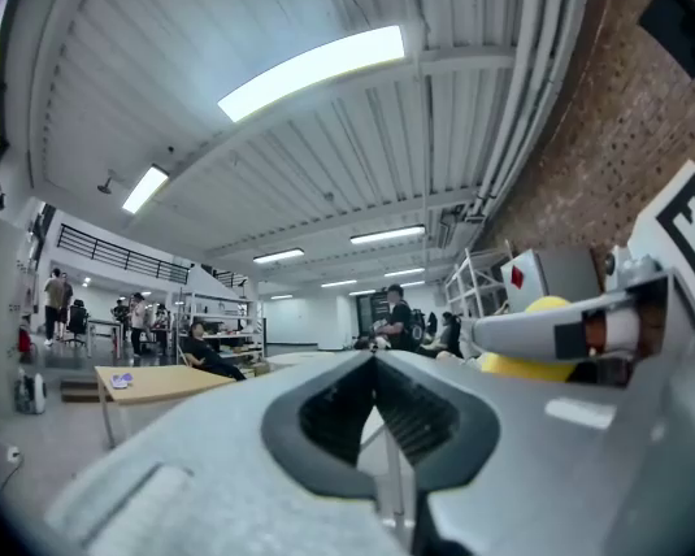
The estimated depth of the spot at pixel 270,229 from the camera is 3.2m.
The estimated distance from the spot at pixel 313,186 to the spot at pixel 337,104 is 1.1m.
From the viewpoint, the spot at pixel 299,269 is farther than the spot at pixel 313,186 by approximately 2.3m.
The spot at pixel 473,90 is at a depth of 0.9m.
